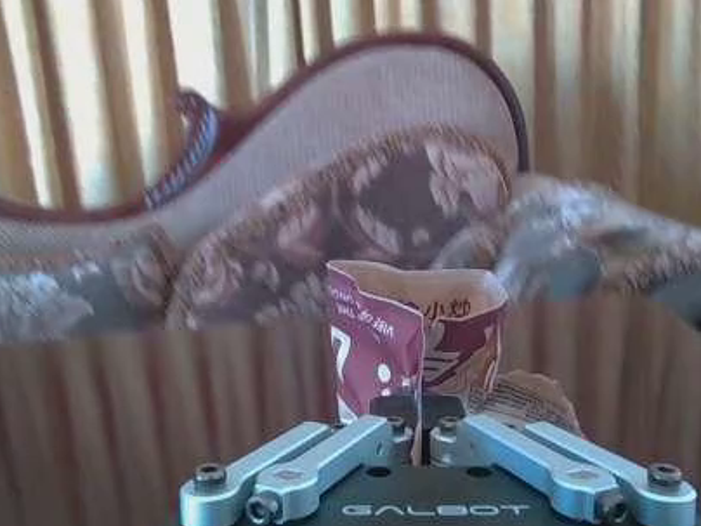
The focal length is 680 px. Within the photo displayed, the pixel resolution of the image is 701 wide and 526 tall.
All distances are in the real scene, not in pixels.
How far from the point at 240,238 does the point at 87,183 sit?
3.162 feet

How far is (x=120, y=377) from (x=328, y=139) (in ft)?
3.995

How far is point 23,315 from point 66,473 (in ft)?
3.985

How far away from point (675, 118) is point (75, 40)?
76.54 inches

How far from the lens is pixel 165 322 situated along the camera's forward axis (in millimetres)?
1448

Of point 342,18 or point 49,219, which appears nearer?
point 49,219

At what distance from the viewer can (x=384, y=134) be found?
1427 mm

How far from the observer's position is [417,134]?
1412 millimetres

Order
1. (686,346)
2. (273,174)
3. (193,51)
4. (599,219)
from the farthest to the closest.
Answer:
1. (193,51)
2. (273,174)
3. (599,219)
4. (686,346)

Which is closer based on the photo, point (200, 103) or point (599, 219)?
point (599, 219)

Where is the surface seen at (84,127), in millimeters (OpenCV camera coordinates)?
(-812, -415, 2099)

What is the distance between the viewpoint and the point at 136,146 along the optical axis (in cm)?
213.6

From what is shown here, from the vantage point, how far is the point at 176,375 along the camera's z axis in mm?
405

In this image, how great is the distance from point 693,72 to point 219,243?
1.733 m

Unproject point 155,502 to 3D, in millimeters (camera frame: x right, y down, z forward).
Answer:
(-82, 101, 290)

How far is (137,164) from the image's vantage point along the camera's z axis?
2.153m

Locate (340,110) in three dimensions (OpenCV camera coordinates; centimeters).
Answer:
(-2.0, -35.6, 157.9)

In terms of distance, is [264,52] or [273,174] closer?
[273,174]

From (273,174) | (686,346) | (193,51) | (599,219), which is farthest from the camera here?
(193,51)

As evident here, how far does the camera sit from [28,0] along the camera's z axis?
2.005m

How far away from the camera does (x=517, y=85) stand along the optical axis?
217.6 cm

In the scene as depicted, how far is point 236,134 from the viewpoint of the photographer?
1.645 metres

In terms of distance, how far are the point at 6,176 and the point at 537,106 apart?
169.4cm
